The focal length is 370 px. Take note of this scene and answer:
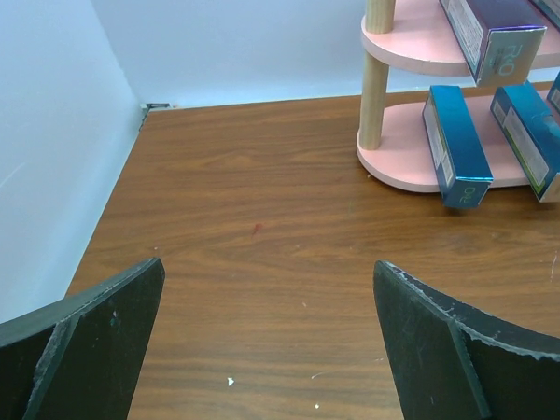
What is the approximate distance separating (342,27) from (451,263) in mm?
421

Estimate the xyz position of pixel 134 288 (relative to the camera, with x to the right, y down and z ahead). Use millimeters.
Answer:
(-49, 26, 122)

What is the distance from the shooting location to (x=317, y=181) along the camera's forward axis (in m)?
0.523

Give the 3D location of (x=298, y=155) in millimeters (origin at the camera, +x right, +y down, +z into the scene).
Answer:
(28, -84, 564)

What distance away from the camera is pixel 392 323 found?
122 millimetres

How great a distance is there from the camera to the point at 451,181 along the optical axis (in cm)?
40.7

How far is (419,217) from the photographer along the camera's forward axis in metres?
0.460

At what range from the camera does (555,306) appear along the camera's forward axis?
1.201 feet

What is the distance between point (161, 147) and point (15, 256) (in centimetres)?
27.5

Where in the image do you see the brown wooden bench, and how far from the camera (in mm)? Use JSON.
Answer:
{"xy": [262, 217], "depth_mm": 491}

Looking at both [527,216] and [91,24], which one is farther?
[91,24]

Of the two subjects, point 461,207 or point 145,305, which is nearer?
point 145,305

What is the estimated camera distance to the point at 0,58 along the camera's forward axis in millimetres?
417

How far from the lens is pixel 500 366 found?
0.062 metres

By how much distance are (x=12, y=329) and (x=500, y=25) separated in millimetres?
338

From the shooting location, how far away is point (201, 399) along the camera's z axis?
35.2cm

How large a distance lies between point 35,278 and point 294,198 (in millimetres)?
342

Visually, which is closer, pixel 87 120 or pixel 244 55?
pixel 87 120
